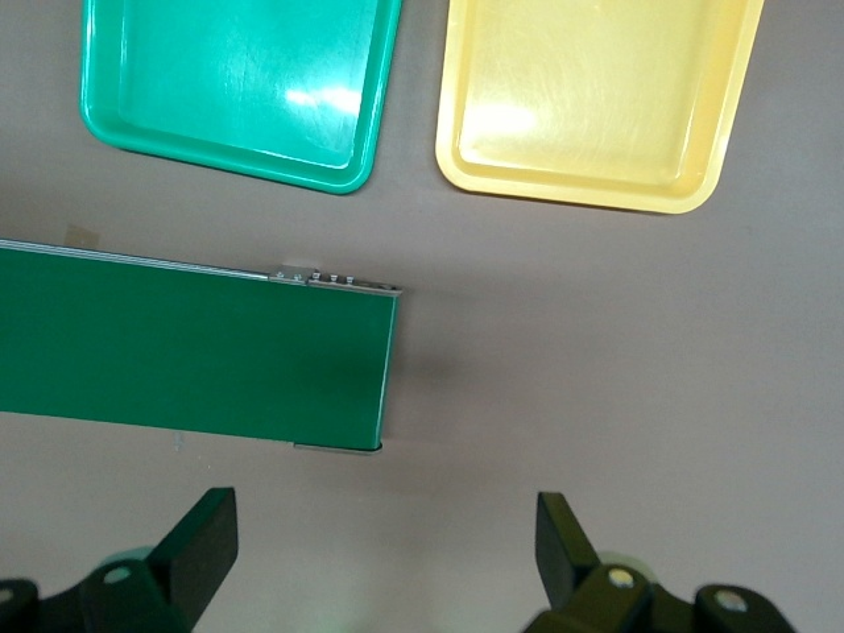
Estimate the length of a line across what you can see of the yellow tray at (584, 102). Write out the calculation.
Actual span ≈ 26.2 cm
Opposite edges: (443, 79), (735, 108)
Apparent span = √((735 - 443)² + (108 - 79)²) = 293 px
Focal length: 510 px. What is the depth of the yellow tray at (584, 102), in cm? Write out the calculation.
Depth = focal length · actual span / apparent span = 510 · 26.2 / 293 = 45.6 cm
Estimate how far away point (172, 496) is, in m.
0.562
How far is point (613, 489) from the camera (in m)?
0.583
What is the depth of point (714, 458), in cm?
57.8
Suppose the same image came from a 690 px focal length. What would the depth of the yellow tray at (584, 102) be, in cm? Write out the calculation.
Depth = focal length · actual span / apparent span = 690 · 26.2 / 293 = 61.7 cm
